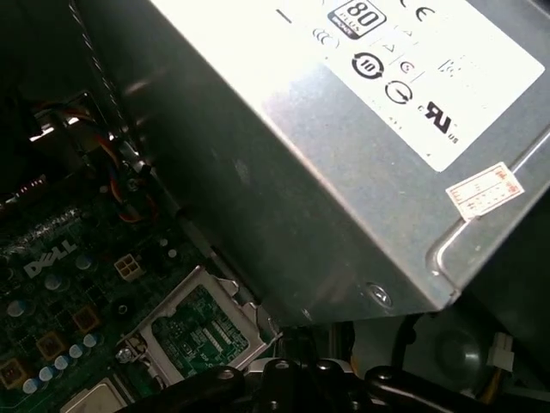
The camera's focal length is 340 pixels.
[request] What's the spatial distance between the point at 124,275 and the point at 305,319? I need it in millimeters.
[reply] Approx. 97mm
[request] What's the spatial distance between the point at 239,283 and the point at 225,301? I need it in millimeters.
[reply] Approx. 13mm
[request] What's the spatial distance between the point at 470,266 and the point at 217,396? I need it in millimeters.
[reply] Approx. 76mm
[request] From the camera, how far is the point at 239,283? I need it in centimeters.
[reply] Approx. 19.2cm
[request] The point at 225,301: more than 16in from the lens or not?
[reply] No
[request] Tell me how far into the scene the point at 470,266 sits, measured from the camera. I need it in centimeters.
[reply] Approx. 5.7cm
